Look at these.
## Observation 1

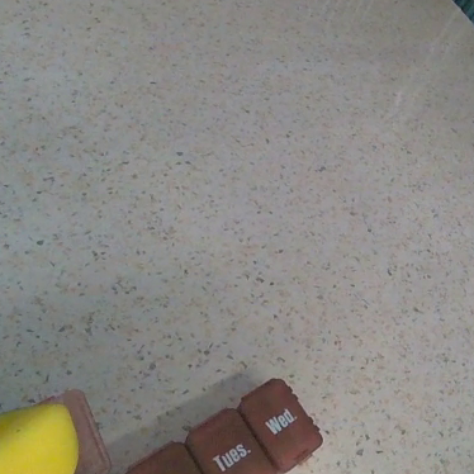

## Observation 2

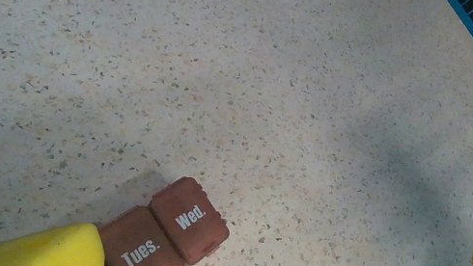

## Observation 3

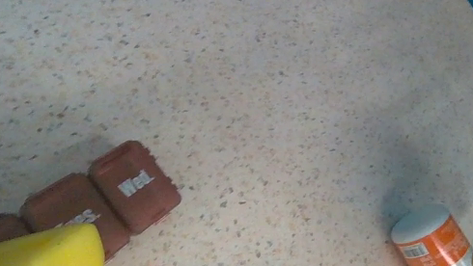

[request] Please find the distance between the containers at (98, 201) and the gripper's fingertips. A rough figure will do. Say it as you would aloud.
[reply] Eleven centimetres
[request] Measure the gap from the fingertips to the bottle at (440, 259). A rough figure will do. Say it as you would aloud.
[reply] Nineteen centimetres
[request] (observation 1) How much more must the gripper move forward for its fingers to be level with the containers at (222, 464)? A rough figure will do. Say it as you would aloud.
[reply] Eight centimetres
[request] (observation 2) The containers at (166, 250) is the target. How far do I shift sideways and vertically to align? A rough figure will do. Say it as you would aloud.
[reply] Left by six centimetres, down by seven centimetres
